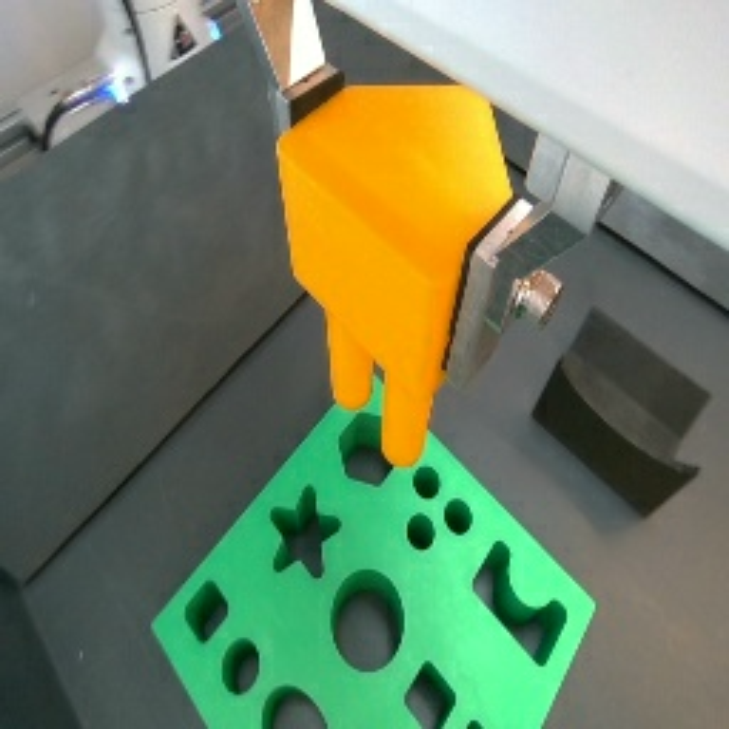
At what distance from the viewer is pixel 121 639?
35.8 cm

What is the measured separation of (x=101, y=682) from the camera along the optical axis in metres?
0.345

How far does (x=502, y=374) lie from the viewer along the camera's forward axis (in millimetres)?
461

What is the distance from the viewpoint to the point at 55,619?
0.365 m

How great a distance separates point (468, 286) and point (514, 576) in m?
0.262

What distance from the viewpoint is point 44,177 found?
1.972 feet

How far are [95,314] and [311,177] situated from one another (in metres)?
0.463

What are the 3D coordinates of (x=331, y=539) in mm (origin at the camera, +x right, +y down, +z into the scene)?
(-18, 99, 341)

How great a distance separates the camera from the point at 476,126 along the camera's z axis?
14.2 centimetres

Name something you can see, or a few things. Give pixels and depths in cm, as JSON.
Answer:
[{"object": "green board", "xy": [203, 613], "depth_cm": 34.5}]

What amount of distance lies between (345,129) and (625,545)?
0.383m

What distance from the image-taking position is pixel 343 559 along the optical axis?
1.098 ft

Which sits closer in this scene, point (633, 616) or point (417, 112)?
point (417, 112)

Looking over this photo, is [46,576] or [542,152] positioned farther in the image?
[46,576]

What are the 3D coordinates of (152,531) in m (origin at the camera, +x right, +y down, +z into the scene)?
(-0.181, 0.109, 0.395)

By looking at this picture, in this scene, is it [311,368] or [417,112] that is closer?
[417,112]

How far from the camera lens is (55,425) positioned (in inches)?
17.34

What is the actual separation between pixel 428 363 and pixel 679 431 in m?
0.402
